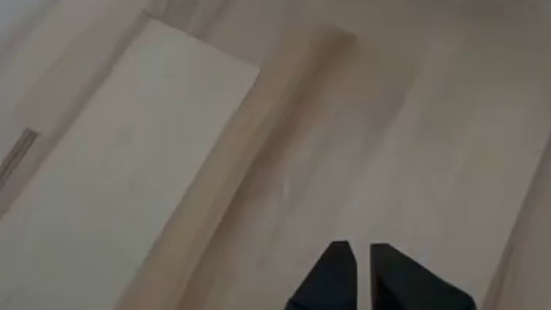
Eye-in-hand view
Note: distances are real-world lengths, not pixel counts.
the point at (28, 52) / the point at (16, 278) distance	0.07 m.
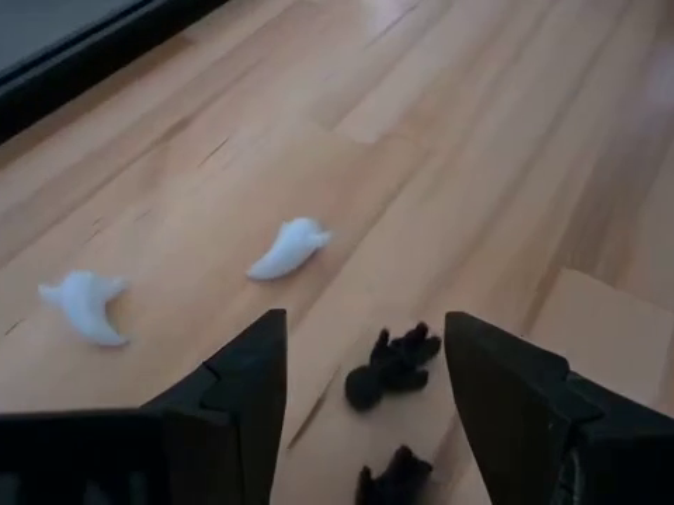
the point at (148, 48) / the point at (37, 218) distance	0.13 m.
